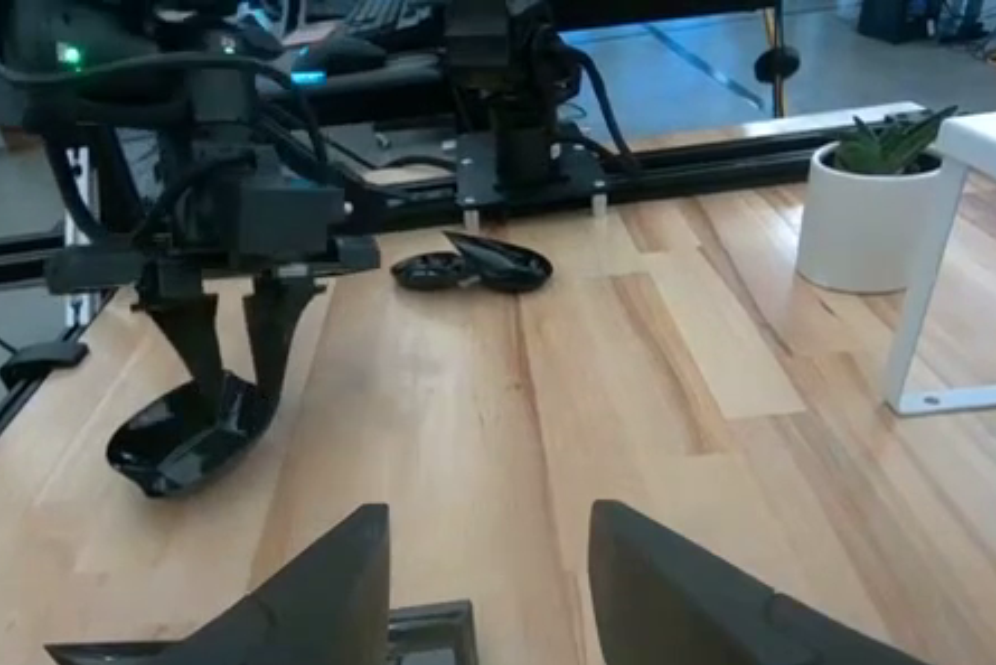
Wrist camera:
Distance between end-effector fingertips and the potted plant (millimetres)? Return JSON.
Answer: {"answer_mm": 417}
